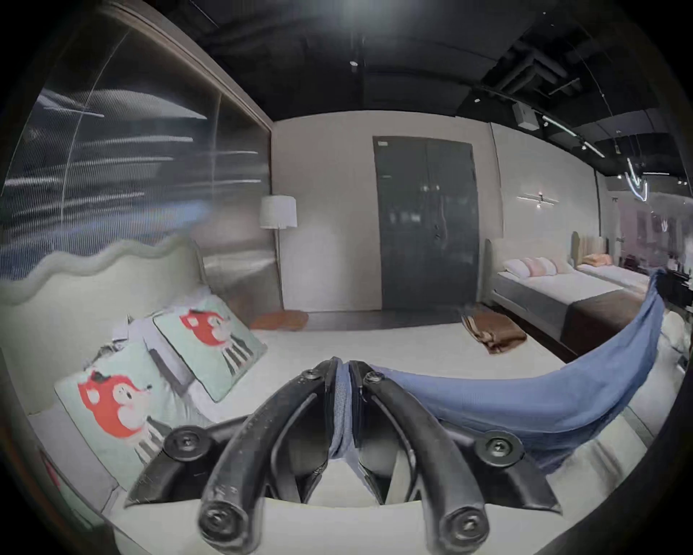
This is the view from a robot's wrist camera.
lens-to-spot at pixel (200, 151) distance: 1.1m
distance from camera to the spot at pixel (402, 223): 2.5m
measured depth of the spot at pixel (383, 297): 2.8m
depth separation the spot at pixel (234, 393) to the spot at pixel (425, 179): 1.8m
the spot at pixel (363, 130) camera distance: 2.3m
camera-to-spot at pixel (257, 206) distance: 2.2m
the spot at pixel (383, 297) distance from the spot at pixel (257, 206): 2.0m
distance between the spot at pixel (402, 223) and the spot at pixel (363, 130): 1.4m
